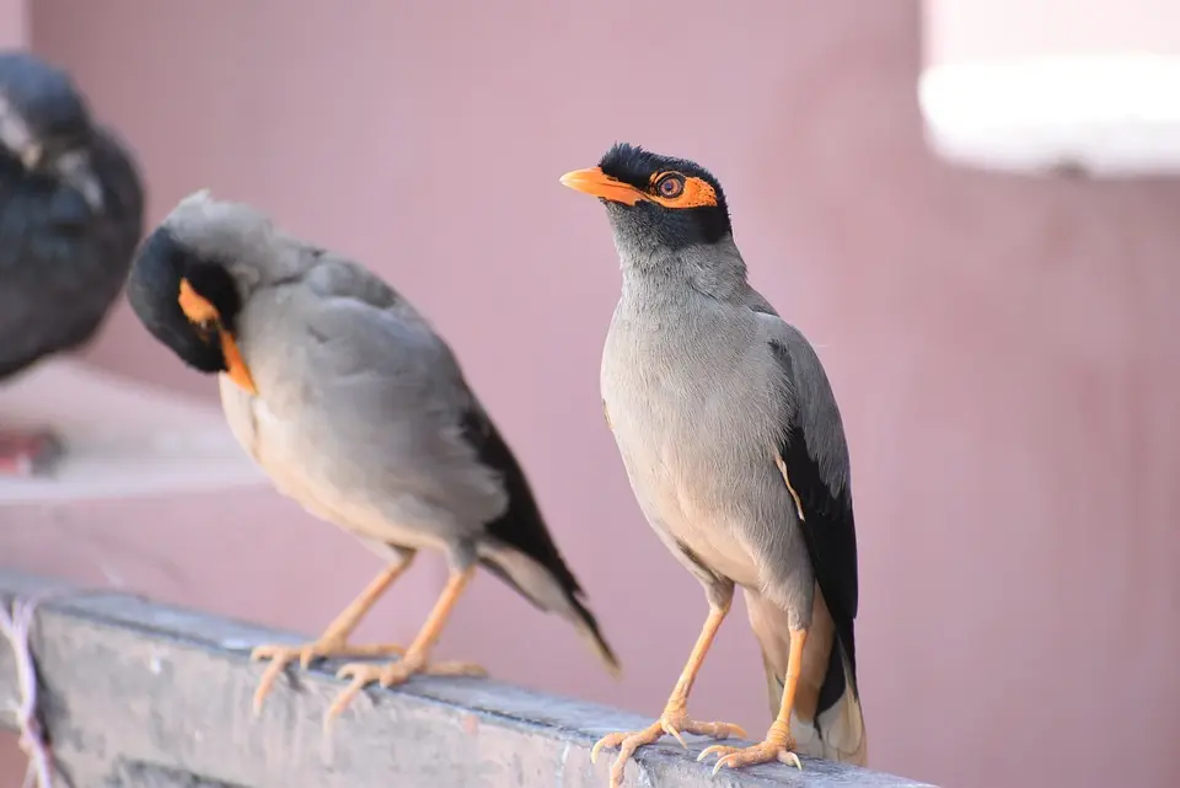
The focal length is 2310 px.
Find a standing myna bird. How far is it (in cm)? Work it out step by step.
Pixel: (729, 455)
Edges: (641, 150), (813, 755)
Span in the image = √((813 - 641)² + (755 - 150)²) = 629 px
True span ≈ 19.0 cm
Distance from the camera = focal length × true span / span in the image = 2310 × 19.0 / 629 = 69.8 cm
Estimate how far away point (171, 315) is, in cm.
78.6
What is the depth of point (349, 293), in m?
0.84
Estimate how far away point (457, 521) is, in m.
0.85
